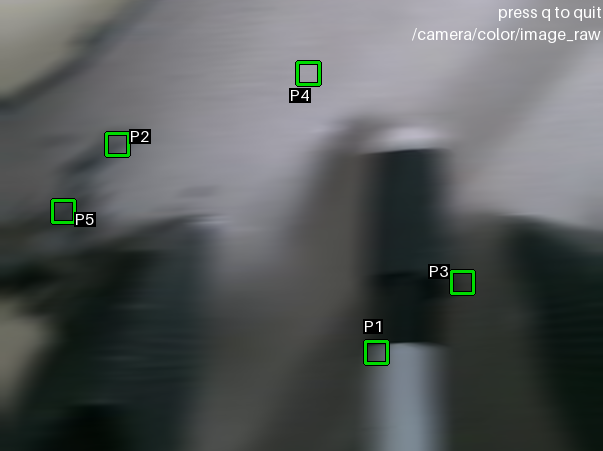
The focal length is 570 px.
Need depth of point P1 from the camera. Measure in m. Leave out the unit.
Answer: 0.091
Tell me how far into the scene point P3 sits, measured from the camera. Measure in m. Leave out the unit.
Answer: 0.107
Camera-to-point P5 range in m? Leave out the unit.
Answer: 0.094
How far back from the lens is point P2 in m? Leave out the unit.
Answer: 0.101
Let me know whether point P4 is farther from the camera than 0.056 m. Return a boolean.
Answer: True
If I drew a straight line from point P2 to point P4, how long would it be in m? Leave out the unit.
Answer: 0.040
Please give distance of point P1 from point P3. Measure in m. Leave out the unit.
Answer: 0.026
